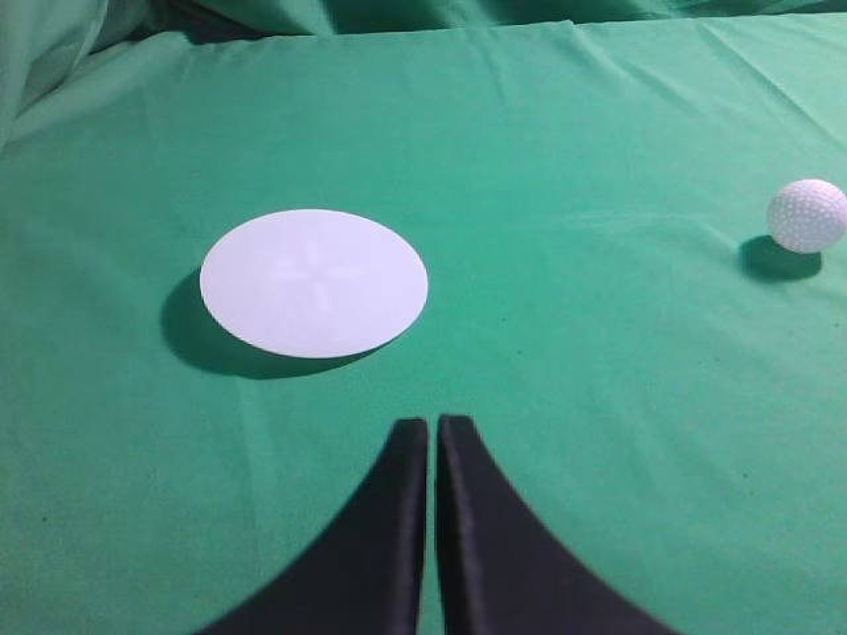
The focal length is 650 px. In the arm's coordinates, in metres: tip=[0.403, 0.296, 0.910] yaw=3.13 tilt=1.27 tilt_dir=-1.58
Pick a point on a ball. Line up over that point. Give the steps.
Ball: at (807, 216)
Spot straight below the gripper: below the picture
Error right in the picture ≈ 0.196 m
Error up in the picture ≈ 0.224 m
Picture right, in the arm's axes = (cos(yaw), sin(yaw)) = (cos(3.13), sin(3.13)) = (-1.000, 0.012)
Picture up, in the arm's axes = (-sin(yaw), cos(yaw)) = (-0.012, -1.000)
Move = error right * picture right + error up * picture up = 0.196 * (-1.000, 0.012) + 0.224 * (-0.012, -1.000) = (-0.199, -0.222) m
Goal = tip + move = (0.403, 0.296) + (-0.199, -0.222) = (0.204, 0.074) m
Distance to move = sqrt((-0.199)^2 + (-0.222)^2) = 0.298 m
Lined up before moving (within 0.02 m)? 0.298 >= 0.02, so no
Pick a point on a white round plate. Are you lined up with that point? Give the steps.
White round plate: at (314, 282)
Spot straight below the gripper: below the picture
Error right in the picture ≈ -0.064 m
Error up in the picture ≈ 0.200 m
Picture right, in the arm's axes = (cos(yaw), sin(yaw)) = (cos(3.13), sin(3.13)) = (-1.000, 0.012)
Picture up, in the arm's axes = (-sin(yaw), cos(yaw)) = (-0.012, -1.000)
Move = error right * picture right + error up * picture up = -0.064 * (-1.000, 0.012) + 0.200 * (-0.012, -1.000) = (0.062, -0.201) m
Goal = tip + move = (0.403, 0.296) + (0.062, -0.201) = (0.465, 0.095) m
Distance to move = sqrt(0.062^2 + (-0.201)^2) = 0.210 m
Lined up (within 0.02 m)? 0.210 >= 0.02, so no
